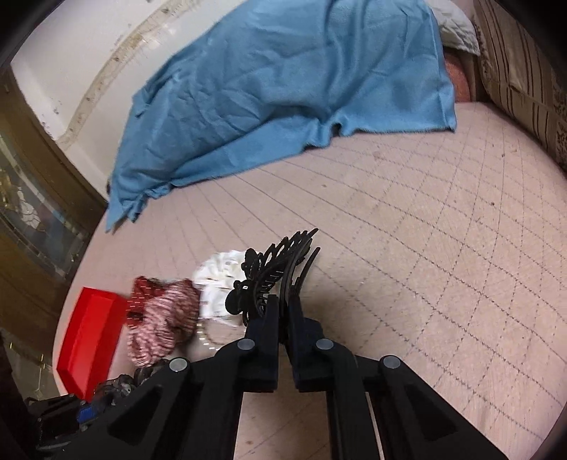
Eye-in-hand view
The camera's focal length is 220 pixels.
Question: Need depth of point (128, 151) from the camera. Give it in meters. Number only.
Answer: 0.540

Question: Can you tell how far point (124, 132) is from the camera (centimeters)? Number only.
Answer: 59.4

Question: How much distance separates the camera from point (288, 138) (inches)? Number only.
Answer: 14.6

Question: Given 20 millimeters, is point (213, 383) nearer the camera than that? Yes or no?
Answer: no

